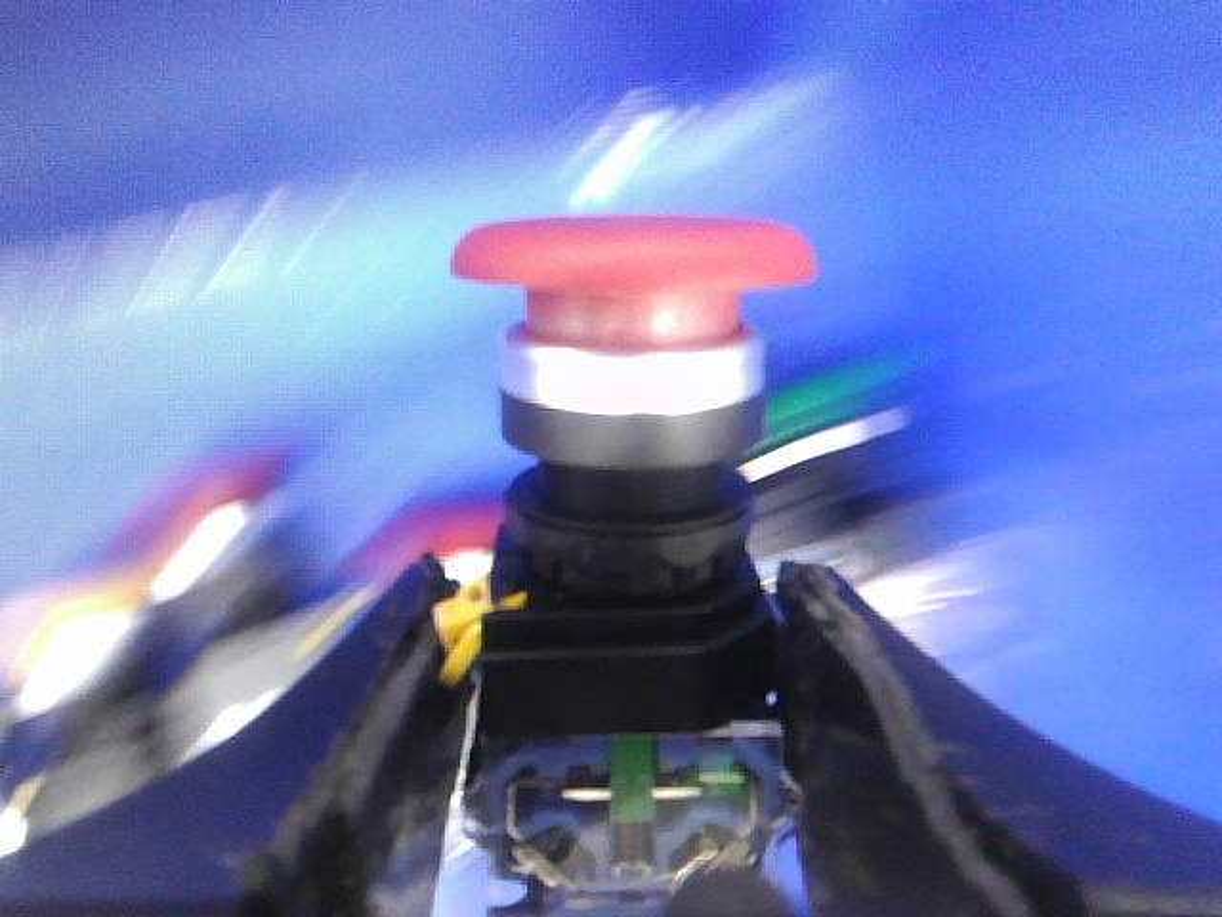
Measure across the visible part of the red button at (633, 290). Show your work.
True size: about 1.4 cm
Opposite edges: (633, 216), (633, 348)
Apparent size = 348 - 216 = 132 px
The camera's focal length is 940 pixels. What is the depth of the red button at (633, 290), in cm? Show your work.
Depth = focal length * true size / apparent size = 940 * 1.4 / 132 = 10.0 cm
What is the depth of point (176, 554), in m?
0.242
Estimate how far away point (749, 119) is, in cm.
26.3
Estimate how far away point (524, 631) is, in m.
0.100
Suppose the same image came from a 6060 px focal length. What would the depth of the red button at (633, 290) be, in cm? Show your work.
Depth = focal length * true size / apparent size = 6060 * 1.4 / 132 = 64.3 cm
